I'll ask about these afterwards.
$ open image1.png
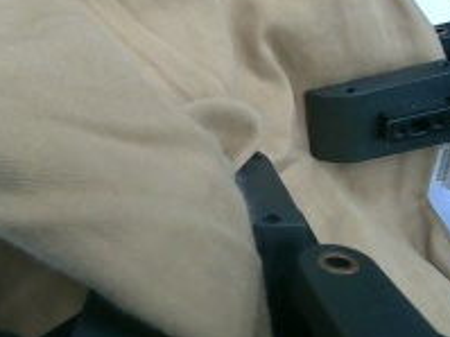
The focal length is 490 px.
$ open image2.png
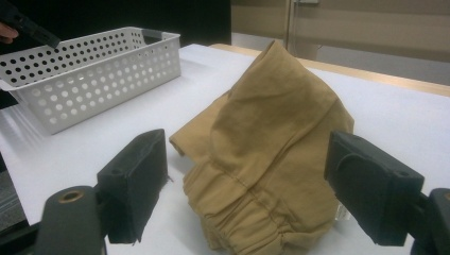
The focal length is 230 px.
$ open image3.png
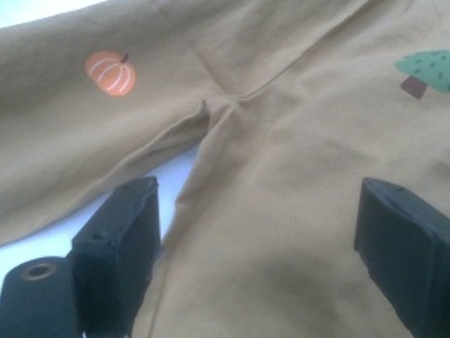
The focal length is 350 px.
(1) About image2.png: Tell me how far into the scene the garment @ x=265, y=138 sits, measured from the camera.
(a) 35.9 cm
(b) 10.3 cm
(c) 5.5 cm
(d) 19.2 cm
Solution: d
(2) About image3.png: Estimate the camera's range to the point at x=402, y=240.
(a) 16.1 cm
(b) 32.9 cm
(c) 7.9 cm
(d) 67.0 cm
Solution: c
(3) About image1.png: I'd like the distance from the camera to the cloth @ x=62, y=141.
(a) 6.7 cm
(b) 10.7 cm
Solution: a
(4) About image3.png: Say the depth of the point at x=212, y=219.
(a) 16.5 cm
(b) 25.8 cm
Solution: a
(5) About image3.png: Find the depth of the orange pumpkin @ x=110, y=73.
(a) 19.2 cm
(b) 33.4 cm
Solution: a
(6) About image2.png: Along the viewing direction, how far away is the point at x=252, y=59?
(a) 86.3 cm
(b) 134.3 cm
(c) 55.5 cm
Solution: c
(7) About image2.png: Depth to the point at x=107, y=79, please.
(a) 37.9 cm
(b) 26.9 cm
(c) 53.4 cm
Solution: a
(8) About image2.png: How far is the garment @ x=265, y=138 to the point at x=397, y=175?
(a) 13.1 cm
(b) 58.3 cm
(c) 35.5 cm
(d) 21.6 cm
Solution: a
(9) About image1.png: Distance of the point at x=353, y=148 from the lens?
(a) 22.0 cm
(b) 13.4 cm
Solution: b
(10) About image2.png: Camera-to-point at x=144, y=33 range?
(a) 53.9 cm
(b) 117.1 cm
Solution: a
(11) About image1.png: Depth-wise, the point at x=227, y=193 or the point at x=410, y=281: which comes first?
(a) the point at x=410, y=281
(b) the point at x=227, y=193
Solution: b
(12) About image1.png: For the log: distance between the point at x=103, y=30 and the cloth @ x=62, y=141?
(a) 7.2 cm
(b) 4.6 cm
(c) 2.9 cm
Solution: c
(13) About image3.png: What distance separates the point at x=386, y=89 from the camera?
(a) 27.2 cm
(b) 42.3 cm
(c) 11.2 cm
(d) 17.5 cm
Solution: d
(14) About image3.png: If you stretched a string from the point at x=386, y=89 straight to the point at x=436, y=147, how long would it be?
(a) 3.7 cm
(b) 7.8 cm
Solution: a
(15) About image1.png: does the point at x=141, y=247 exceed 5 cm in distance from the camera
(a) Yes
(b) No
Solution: a
